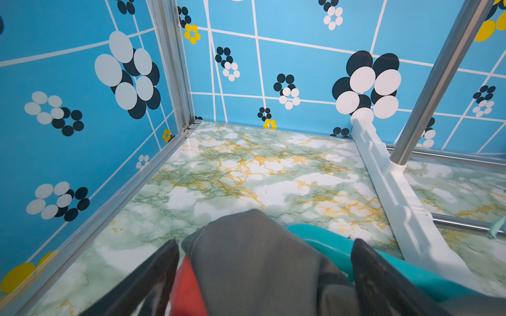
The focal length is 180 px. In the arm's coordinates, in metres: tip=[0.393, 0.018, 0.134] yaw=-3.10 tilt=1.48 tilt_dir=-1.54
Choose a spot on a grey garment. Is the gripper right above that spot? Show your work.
Grey garment: pixel (254, 268)
Where the gripper would land: (260, 253)
Gap right in the image ≈ -0.003 m
Gap up in the image ≈ -0.006 m
Image right, in the arm's axes = (cos(yaw), sin(yaw)) = (cos(-3.10), sin(-3.10)) = (-0.999, -0.042)
Image up, in the arm's axes = (-sin(yaw), cos(yaw)) = (0.042, -0.999)
Move = gap right × image right + gap up × image up = -0.003 × (-0.999, -0.042) + (-0.006) × (0.042, -0.999) = (0.003, 0.006) m
New position = tip + move = (0.393, 0.018) + (0.003, 0.006) = (0.396, 0.024) m
Distance to move = √(0.003² + 0.006²) = 0.007 m
Lined up (within 0.02 m)? 0.007 < 0.02, so yes
